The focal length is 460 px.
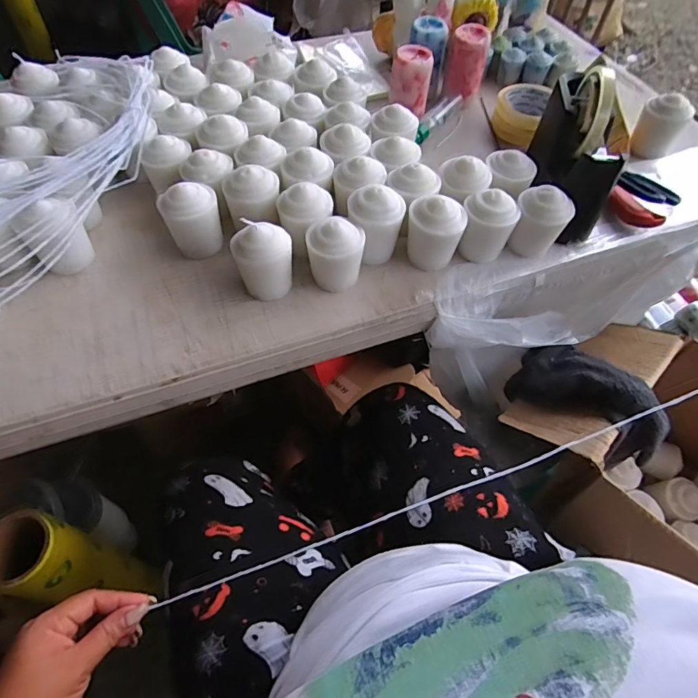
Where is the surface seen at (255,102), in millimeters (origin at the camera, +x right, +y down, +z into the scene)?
(-112, -295, 552)

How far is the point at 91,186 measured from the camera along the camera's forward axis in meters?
0.47

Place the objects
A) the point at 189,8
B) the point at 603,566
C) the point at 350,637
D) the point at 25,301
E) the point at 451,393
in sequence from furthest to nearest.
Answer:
the point at 189,8 → the point at 451,393 → the point at 25,301 → the point at 350,637 → the point at 603,566

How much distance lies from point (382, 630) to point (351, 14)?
1.21m

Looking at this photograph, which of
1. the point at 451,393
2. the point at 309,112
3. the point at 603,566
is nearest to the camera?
the point at 603,566

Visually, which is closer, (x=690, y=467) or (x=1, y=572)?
(x=1, y=572)

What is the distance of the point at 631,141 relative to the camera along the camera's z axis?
61.7 centimetres

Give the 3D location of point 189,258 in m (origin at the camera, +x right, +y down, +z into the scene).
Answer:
(-0.172, -0.098, 0.498)

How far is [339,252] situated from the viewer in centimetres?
43.4

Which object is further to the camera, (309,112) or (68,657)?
(309,112)

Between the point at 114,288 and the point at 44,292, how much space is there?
0.227 feet

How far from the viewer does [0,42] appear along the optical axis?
1.69 metres

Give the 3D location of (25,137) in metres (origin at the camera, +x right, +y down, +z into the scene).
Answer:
(-0.355, -0.232, 0.506)

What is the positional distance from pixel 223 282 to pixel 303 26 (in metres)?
0.93

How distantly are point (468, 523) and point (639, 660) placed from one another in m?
0.27

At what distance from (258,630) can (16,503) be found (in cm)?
50.5

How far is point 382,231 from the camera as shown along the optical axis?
461 mm

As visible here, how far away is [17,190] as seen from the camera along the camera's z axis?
465 millimetres

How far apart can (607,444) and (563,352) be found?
0.480 ft

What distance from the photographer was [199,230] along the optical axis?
18.63 inches

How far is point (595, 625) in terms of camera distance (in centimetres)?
21.6

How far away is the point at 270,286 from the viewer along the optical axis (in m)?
0.46
